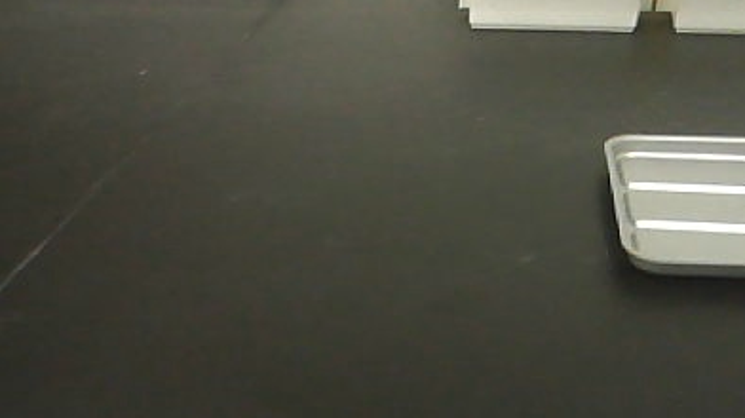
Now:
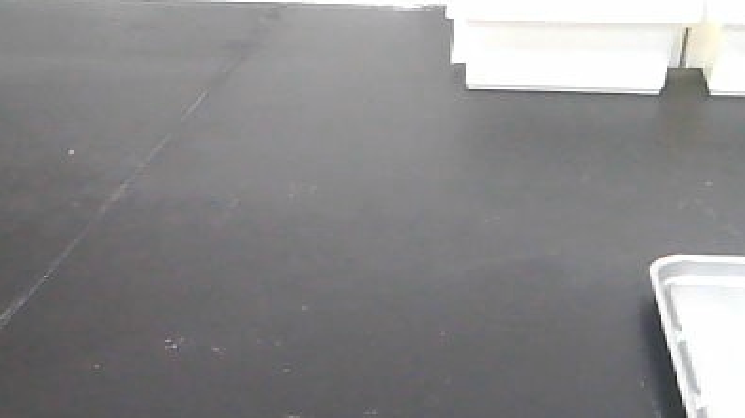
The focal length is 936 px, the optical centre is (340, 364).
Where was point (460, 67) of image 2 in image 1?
[466, 11]
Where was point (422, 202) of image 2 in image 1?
[430, 107]
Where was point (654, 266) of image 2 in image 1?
[608, 143]
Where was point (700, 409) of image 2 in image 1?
[632, 232]
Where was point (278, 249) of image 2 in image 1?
[312, 138]
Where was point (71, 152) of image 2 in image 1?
[140, 74]
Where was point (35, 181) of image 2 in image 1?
[113, 93]
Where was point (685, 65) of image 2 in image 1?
[656, 9]
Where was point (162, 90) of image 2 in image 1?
[213, 30]
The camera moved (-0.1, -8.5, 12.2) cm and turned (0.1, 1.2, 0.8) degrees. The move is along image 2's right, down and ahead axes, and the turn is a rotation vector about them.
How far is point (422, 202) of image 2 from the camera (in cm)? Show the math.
Same point in image 1: (430, 107)
Lens distortion: small
Corrected for the turn = (430, 107) rotated by (-0.1, -1.2, -0.8) degrees = (407, 108)
Disparity in y = 108 - 202 = -94 px
Pixels from centre = 108 - 364 = -256 px
Depth = (focal length · move down - pixels from centre · move ahead) / disparity = (936 · (-8.5) - (-256) · 12.2) / (-94) = (-7956 - (-3123.2)) / (-94) = -4832.8 / (-94) = 51.4 cm
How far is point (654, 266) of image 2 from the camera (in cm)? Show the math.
Same point in image 1: (608, 143)
Lens distortion: small
Corrected for the turn = (608, 143) rotated by (-0.1, -1.2, -0.8) degrees = (584, 142)
Disparity in y = 142 - 266 = -124 px
Pixels from centre = 142 - 364 = -222 px
Depth = (focal length · move down - pixels from centre · move ahead) / disparity = (936 · (-8.5) - (-222) · 12.2) / (-124) = (-7956 - (-2708.4)) / (-124) = -5247.6 / (-124) = 42.3 cm
